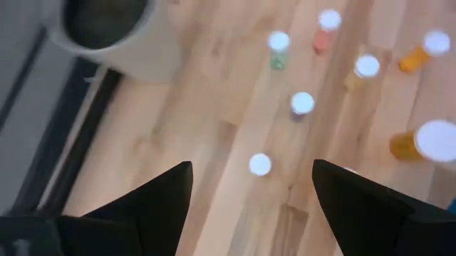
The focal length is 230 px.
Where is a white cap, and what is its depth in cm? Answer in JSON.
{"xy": [260, 161], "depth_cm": 27.5}
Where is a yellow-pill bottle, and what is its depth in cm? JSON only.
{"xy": [434, 47], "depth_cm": 26.8}
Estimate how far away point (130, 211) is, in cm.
6.1
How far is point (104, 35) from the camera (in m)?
0.276
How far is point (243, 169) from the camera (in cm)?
33.9
